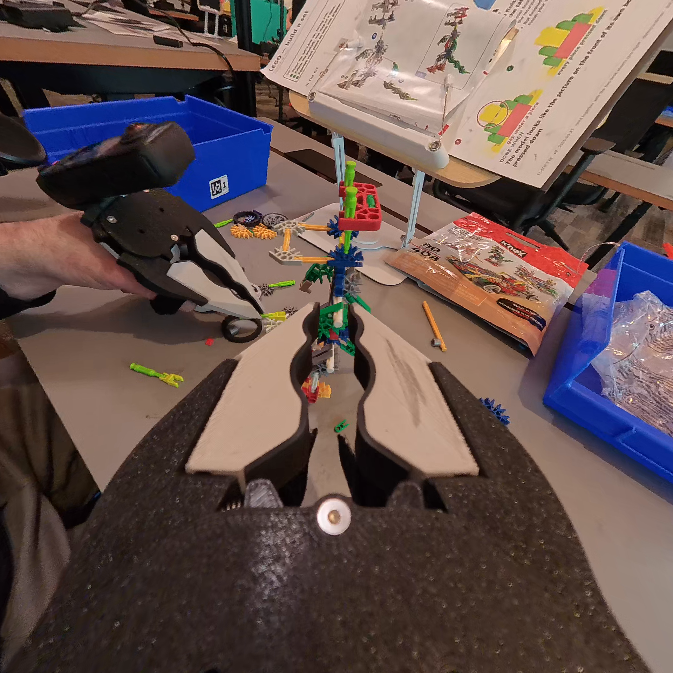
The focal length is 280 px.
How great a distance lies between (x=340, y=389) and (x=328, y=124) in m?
0.354

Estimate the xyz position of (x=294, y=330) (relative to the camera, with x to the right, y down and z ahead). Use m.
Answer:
(-0.016, -0.002, 0.111)

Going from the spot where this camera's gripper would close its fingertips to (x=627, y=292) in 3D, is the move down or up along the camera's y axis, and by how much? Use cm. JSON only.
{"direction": "up", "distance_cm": 5.1}

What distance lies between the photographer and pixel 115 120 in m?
0.477

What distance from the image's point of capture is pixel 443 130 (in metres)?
0.318

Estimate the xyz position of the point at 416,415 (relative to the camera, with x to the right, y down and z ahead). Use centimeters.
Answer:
(2.2, 2.1, 7.6)

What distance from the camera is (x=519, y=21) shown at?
0.993 ft

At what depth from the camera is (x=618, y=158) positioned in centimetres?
149.9

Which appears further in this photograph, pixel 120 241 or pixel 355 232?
pixel 120 241

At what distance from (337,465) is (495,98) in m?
0.410

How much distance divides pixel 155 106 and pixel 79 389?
0.545 metres

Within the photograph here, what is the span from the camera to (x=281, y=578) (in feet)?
0.144

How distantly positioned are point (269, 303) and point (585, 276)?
1.930 feet

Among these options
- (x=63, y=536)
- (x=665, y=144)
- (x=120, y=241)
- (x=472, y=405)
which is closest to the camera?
(x=472, y=405)

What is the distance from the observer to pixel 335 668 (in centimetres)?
3.6

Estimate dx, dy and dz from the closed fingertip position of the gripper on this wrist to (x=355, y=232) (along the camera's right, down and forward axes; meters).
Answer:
(0.012, -0.055, 0.038)

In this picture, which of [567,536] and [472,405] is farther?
[472,405]

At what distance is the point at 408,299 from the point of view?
1.344ft

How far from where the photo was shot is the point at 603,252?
1.608 metres

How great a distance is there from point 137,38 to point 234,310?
35.70 inches

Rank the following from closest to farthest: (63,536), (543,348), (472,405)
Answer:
(472,405), (63,536), (543,348)

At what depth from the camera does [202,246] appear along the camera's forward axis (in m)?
0.272

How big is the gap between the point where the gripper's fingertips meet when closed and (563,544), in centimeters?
12.1

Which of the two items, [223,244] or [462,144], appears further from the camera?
[462,144]

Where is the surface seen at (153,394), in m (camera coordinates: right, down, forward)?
(-0.170, 0.054, 0.262)

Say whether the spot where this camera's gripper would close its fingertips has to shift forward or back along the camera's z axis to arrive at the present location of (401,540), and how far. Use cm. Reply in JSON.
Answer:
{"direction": "back", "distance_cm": 10.4}

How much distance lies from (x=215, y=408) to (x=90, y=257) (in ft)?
0.815
